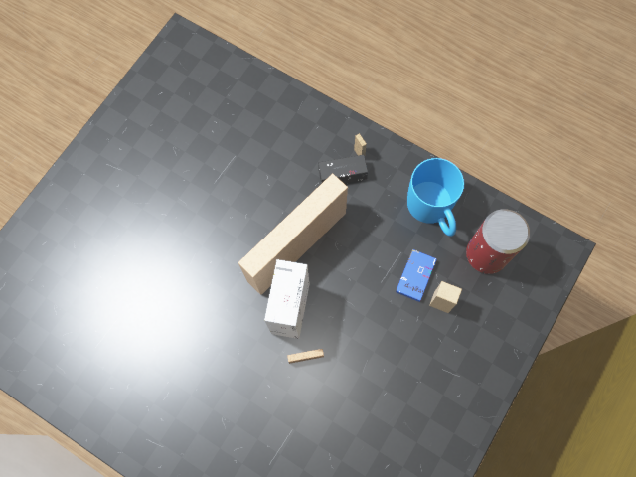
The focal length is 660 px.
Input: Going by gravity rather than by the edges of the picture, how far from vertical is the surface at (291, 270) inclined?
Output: 90 deg
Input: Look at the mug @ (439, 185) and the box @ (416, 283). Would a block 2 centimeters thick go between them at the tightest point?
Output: yes
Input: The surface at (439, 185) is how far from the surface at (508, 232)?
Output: 18 centimeters
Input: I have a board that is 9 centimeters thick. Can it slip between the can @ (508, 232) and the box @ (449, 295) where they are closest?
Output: no
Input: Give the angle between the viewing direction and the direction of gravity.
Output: 17 deg
